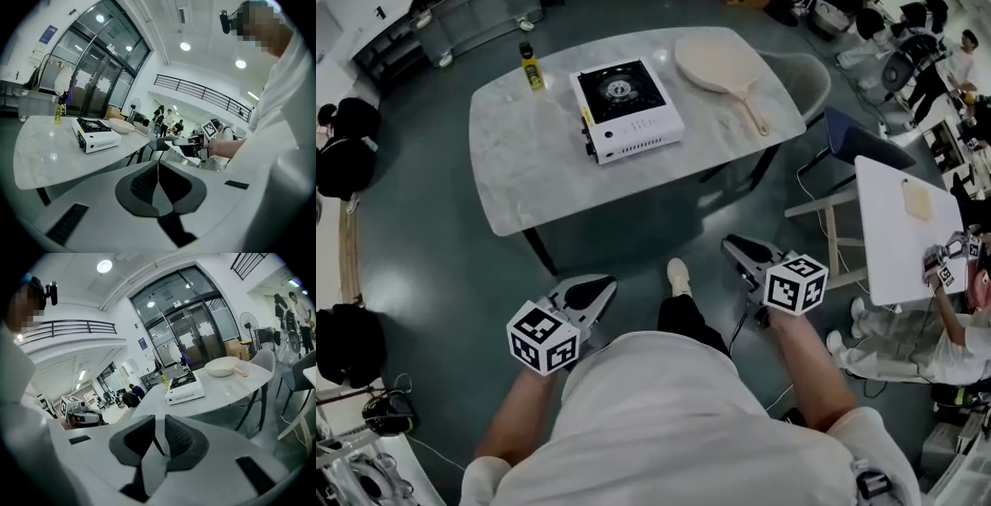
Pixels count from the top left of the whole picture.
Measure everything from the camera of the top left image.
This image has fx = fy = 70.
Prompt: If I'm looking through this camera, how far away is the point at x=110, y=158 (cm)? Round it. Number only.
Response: 36

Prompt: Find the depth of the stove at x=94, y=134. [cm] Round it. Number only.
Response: 36

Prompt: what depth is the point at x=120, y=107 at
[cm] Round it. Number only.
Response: 351

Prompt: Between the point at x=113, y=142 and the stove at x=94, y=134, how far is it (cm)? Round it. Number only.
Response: 13

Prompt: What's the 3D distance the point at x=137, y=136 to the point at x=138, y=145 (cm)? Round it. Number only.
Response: 25

